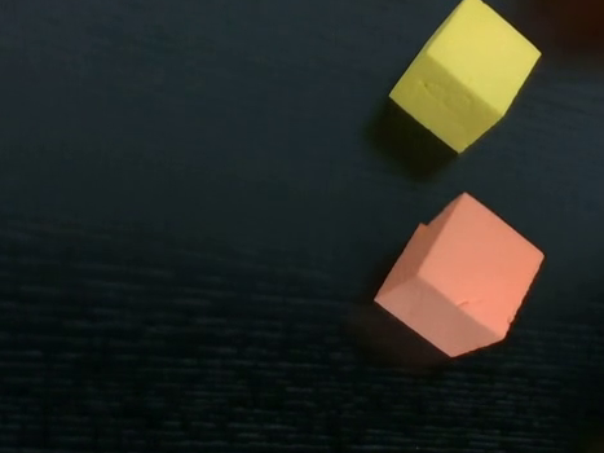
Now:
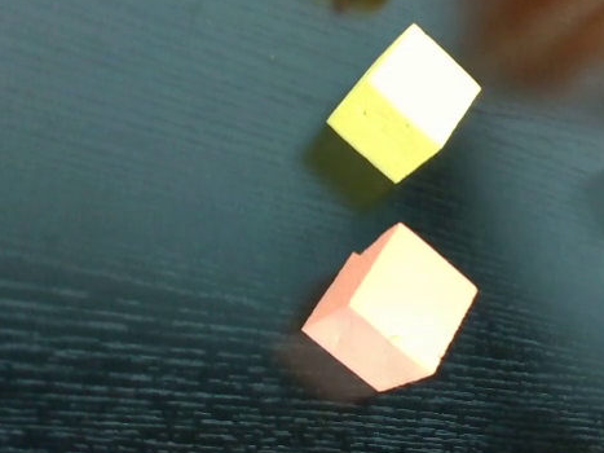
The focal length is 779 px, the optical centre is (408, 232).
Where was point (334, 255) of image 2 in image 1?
[401, 227]
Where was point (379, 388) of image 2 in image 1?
[451, 354]
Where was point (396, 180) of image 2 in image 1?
[459, 150]
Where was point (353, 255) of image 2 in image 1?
[420, 226]
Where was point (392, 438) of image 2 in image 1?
[466, 402]
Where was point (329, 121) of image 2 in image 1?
[391, 95]
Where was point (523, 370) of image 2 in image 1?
[593, 334]
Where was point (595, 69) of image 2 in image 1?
out of view
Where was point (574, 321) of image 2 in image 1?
out of view
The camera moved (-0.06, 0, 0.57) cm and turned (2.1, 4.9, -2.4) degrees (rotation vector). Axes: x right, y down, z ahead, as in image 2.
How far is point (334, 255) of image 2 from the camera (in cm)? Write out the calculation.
Same point in image 1: (401, 227)
Lens distortion: small
Without the rotation = (401, 227) rotated by (-2.1, -4.9, 2.4) degrees = (334, 254)
Parallax in y = 254 - 255 = -1 px, too small to triangulate
Depth ≈ 29.0 cm
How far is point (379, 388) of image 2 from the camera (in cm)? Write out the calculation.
Same point in image 1: (451, 354)
Lens distortion: small
Without the rotation = (451, 354) rotated by (-2.1, -4.9, 2.4) degrees = (379, 384)
Parallax in y = 384 - 388 = -4 px, too small to triangulate
Depth ≈ 27.9 cm
